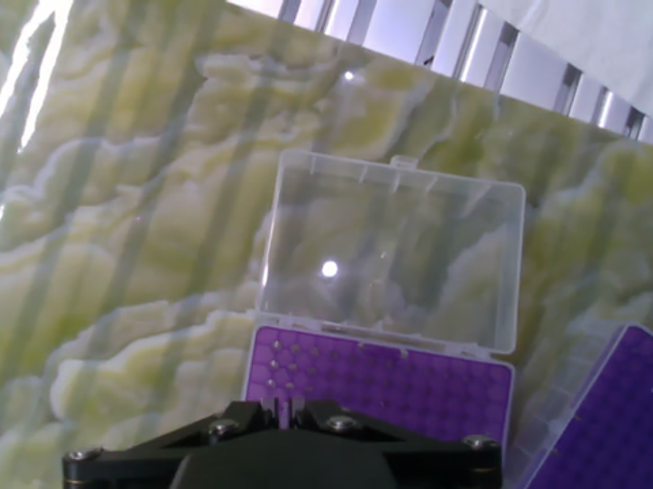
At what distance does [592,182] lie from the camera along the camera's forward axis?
0.341 meters

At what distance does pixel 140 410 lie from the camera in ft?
1.056

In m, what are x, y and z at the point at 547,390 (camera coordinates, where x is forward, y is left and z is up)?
(0.334, -0.117, -0.077)

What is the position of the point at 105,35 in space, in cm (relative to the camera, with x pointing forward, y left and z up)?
(32.9, 12.0, 11.4)

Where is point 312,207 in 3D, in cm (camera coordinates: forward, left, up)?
(33.2, 0.8, 2.0)

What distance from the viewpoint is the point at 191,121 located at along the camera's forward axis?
33.0 centimetres

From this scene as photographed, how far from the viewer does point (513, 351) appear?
33.5 cm

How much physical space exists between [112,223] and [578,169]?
0.832ft

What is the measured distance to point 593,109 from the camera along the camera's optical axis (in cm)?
34.4

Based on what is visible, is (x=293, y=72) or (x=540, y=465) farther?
(x=293, y=72)

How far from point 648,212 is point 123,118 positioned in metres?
0.288

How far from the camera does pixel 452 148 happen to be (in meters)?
0.338

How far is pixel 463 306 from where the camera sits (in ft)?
1.097

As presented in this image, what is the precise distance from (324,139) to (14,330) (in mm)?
195

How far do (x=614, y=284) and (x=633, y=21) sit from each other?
145mm

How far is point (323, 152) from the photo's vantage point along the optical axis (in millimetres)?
334

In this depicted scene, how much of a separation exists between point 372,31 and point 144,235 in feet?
0.548

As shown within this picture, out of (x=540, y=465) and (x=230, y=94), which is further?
(x=230, y=94)

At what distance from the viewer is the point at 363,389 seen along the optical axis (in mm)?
285

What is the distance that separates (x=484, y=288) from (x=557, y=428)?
0.077 metres

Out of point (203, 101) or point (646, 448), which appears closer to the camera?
point (646, 448)
